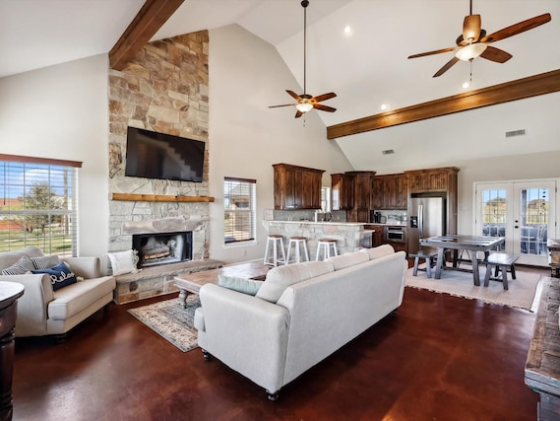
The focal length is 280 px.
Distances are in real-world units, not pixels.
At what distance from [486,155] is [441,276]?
12.8 ft

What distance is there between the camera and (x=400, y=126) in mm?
7423

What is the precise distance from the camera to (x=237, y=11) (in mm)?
5323

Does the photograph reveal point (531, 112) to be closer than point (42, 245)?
No

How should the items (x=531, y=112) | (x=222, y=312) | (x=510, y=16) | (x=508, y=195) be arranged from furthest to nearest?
(x=508, y=195), (x=531, y=112), (x=510, y=16), (x=222, y=312)

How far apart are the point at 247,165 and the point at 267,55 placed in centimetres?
280

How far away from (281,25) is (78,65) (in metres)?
4.09

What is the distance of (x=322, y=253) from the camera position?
554 centimetres

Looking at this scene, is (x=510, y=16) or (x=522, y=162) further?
(x=522, y=162)

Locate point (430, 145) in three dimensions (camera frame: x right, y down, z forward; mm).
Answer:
(4100, -1770, 7659)

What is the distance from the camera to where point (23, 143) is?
3.70m

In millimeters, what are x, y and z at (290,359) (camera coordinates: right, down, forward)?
(78, 1071, 2022)

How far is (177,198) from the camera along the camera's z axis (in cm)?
512

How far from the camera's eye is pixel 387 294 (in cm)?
326

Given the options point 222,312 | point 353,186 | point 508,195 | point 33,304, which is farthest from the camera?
point 353,186

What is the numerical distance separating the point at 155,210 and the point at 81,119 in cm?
173

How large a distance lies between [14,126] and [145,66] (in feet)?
7.01

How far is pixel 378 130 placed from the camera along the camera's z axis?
307 inches

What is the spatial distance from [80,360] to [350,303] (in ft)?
8.37

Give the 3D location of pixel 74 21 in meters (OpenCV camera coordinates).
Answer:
(-2.36, -2.17, 3.20)

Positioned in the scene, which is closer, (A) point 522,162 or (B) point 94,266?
(B) point 94,266

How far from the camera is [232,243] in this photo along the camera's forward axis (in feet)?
20.2

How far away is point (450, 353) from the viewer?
2.71 meters
